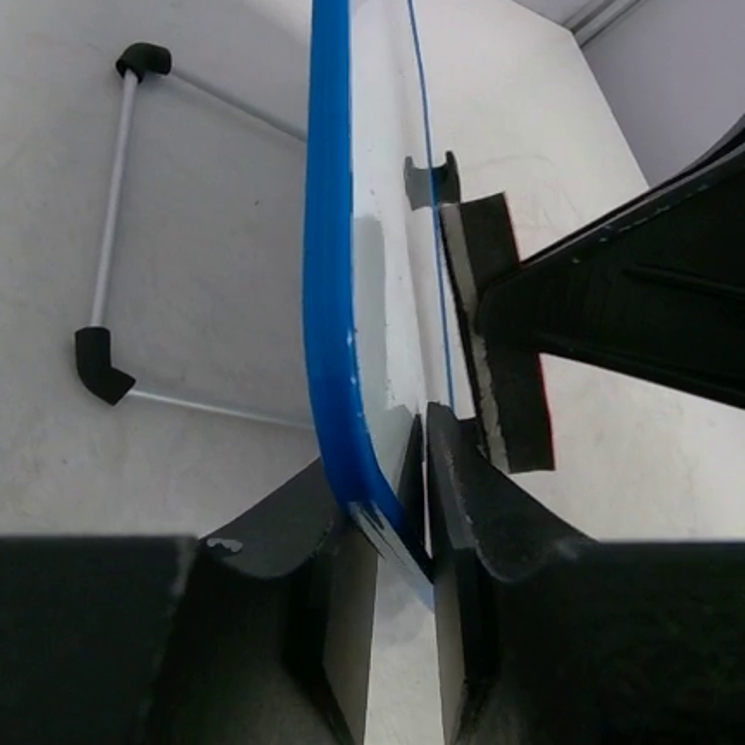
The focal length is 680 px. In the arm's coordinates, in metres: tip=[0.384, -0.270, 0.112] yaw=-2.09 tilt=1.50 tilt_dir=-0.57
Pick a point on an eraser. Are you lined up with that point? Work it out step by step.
Eraser: at (506, 331)
Going straight down, the gripper lands at: (178, 539)
Error right in the picture ≈ 0.014 m
Error up in the picture ≈ 0.017 m
Picture right, in the arm's axes = (cos(yaw), sin(yaw)) = (cos(-2.09), sin(-2.09)) = (-0.496, -0.868)
Picture up, in the arm's axes = (-sin(yaw), cos(yaw)) = (0.868, -0.496)
Move = error right × picture right + error up × picture up = 0.014 × (-0.496, -0.868) + 0.017 × (0.868, -0.496) = (0.008, -0.021) m
New position = tip + move = (0.384, -0.270) + (0.008, -0.021) = (0.392, -0.291) m
Distance to move = √(0.008² + (-0.021)²) = 0.022 m
Lined up (within 0.02 m)? 0.022 ≥ 0.02, so no
